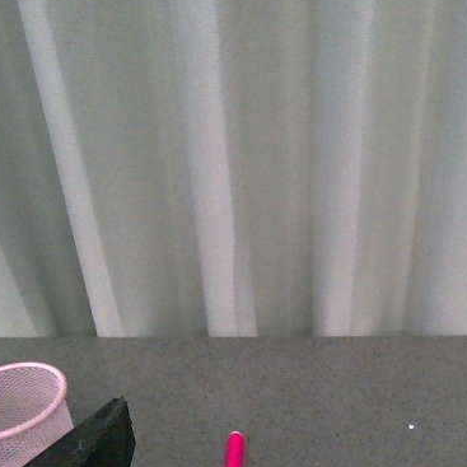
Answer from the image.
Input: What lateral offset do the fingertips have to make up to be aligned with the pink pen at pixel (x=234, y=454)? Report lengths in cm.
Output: 5.9 left
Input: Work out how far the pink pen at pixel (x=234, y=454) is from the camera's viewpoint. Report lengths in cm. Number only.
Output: 45.4
